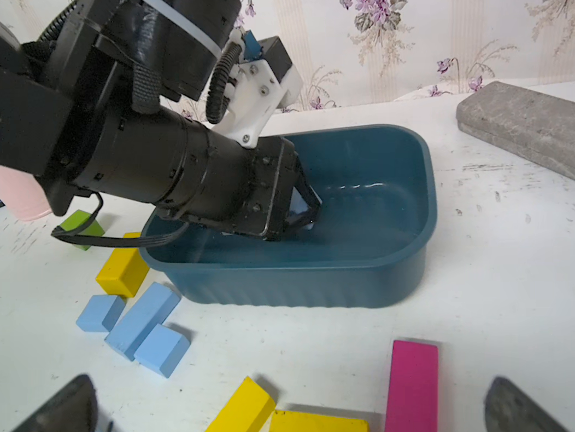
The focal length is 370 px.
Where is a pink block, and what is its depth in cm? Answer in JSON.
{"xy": [412, 402], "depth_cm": 22.3}
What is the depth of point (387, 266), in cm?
24.8
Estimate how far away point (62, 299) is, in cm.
38.5
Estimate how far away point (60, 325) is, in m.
0.358
